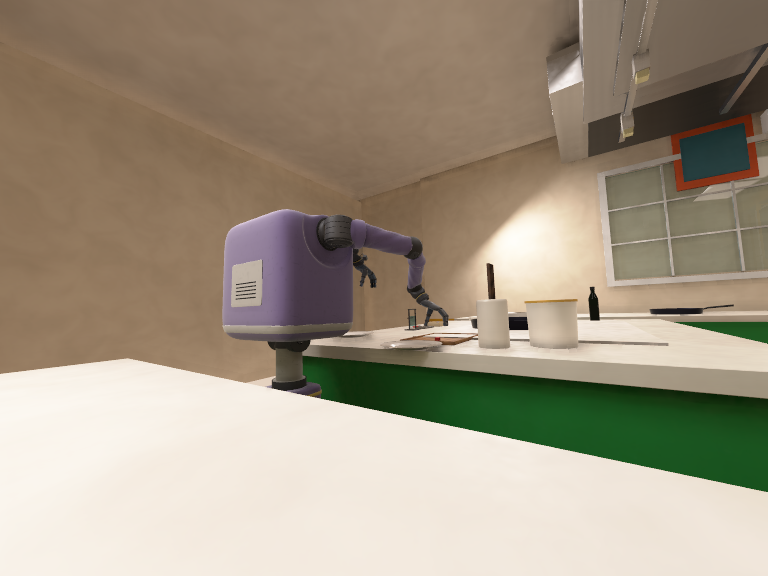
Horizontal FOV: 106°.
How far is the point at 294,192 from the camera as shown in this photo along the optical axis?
562.7 centimetres

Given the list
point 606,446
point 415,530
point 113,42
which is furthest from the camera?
point 113,42

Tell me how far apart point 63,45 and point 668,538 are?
16.962 ft

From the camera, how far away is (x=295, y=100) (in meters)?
3.85

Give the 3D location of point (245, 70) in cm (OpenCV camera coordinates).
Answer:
(-159.7, -250.9, 334.5)

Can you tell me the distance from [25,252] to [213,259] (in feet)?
5.78

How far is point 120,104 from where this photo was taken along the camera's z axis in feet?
11.61

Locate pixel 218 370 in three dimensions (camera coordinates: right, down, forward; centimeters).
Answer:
(-242.5, 120.9, 424.9)

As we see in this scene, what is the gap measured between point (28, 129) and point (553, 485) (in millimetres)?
4922

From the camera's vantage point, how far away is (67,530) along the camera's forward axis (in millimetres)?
230

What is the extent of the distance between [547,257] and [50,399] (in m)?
5.51

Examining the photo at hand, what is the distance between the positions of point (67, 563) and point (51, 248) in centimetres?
430.3

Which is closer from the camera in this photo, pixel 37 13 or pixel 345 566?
pixel 345 566

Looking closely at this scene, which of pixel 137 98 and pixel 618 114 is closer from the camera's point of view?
pixel 618 114

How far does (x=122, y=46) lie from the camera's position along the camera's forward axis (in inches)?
118.00

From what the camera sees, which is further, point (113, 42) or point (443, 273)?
point (443, 273)

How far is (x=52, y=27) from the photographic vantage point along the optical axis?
2778mm

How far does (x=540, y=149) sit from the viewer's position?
16.327 feet

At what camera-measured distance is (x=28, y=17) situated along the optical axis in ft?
8.79

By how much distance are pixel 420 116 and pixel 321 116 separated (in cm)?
143.9

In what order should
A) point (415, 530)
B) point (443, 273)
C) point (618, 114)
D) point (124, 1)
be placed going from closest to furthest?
point (415, 530) → point (124, 1) → point (618, 114) → point (443, 273)

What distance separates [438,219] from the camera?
19.724ft

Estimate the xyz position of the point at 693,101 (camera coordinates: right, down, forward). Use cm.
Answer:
(343.8, -207.2, 322.2)
